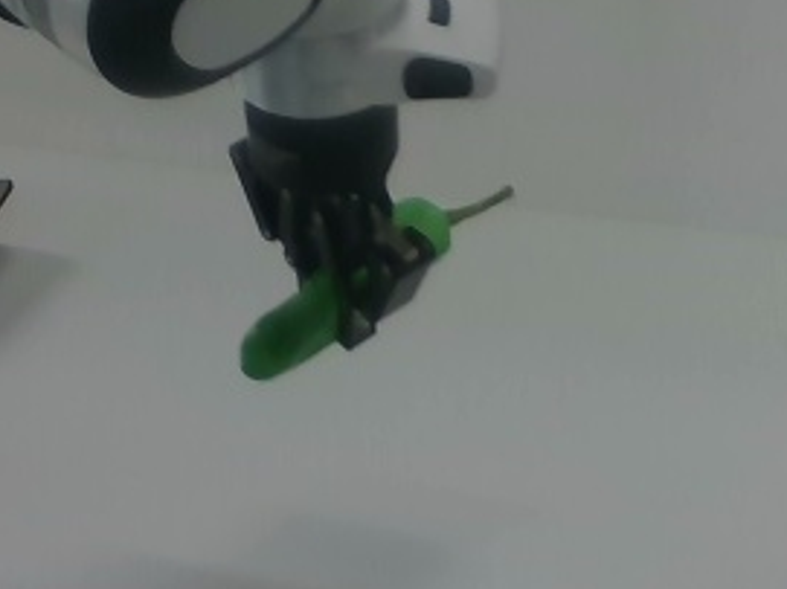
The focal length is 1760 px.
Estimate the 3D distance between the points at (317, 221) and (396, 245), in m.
0.043
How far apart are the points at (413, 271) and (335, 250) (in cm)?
4.4
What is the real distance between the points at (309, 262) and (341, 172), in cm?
11.6
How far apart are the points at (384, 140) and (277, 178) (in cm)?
5.5
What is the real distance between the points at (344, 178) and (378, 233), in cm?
3.9
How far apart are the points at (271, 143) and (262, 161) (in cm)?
1.6
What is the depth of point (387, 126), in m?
0.843
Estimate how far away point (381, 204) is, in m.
0.871
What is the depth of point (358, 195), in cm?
85.5
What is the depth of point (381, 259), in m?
0.874
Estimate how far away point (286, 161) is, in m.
0.838
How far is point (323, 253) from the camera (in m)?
0.896
